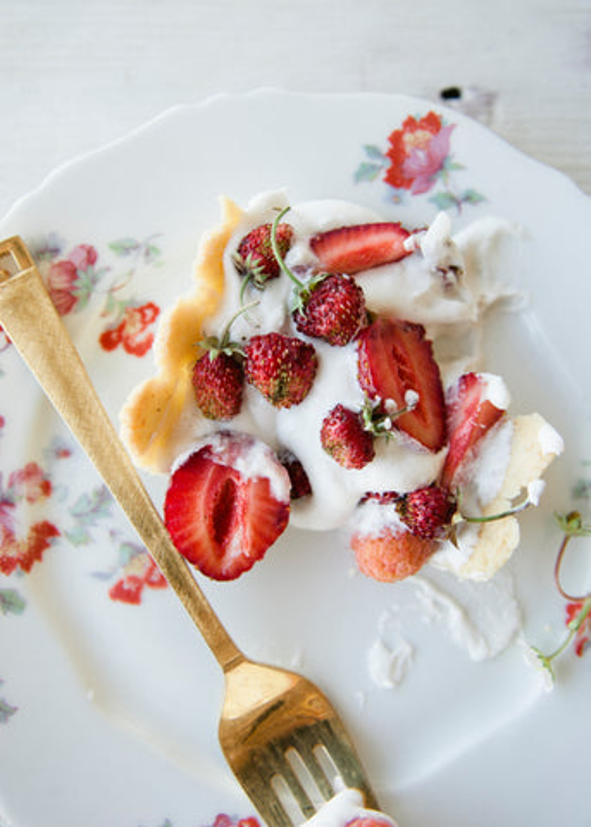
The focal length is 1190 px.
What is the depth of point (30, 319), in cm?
31.9
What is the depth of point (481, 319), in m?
0.335
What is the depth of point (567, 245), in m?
0.334
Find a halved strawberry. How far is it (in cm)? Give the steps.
Location: (228, 505)
Edge pixels: (205, 574), (248, 436)
Size in pixels = √((248 - 205)² + (574 - 436)²) = 145 px
True size ≈ 3.7 cm
Distance from the camera = focal length × true size / size in pixels = 1190 × 3.7 / 145 = 30.4 cm
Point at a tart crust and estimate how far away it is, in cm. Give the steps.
Location: (176, 354)
Edge pixels: (138, 464), (231, 202)
Size in pixels = √((231 - 138)² + (464 - 202)²) = 278 px
True size ≈ 7.2 cm
Distance from the camera = focal length × true size / size in pixels = 1190 × 7.2 / 278 = 30.8 cm
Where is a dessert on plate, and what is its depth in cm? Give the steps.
Location: (338, 395)
Edge pixels: (162, 323), (541, 474)
Size in pixels = √((541 - 162)² + (474 - 323)²) = 408 px
True size ≈ 10.6 cm
Distance from the camera = focal length × true size / size in pixels = 1190 × 10.6 / 408 = 30.9 cm
